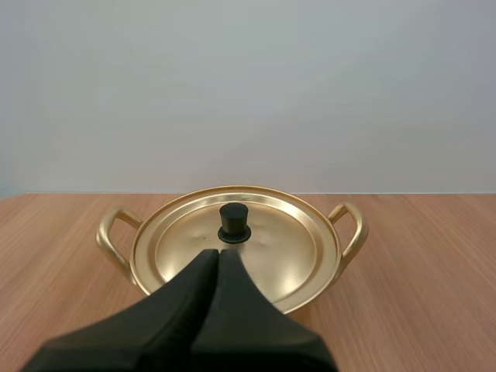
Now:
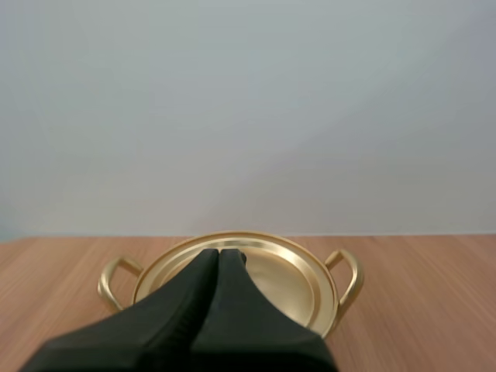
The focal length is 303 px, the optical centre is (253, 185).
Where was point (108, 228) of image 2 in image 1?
[107, 184]
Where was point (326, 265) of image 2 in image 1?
[330, 219]
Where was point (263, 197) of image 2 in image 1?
[265, 153]
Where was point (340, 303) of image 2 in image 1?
[343, 255]
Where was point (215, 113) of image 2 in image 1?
[215, 62]
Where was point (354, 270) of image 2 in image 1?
[359, 222]
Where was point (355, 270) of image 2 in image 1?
[359, 223]
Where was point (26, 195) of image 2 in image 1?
[21, 150]
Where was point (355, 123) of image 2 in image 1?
[363, 75]
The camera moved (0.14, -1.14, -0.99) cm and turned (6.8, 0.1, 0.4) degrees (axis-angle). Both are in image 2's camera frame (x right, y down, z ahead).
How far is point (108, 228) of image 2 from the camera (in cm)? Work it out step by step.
Same point in image 1: (107, 184)
Lens distortion: small
With the camera's turn undone = (107, 184) rotated by (-6.8, -0.1, -0.4) degrees = (105, 221)
Shift in y = 221 - 228 = -7 px, too small to triangulate
Estimated depth ≈ 44.0 cm
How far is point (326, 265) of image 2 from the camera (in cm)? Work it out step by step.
Same point in image 1: (330, 219)
Lens distortion: small
With the camera's turn undone = (330, 219) rotated by (-6.8, -0.1, -0.4) degrees = (331, 256)
Shift in y = 256 - 265 = -9 px, too small to triangulate
Estimated depth ≈ 28.0 cm
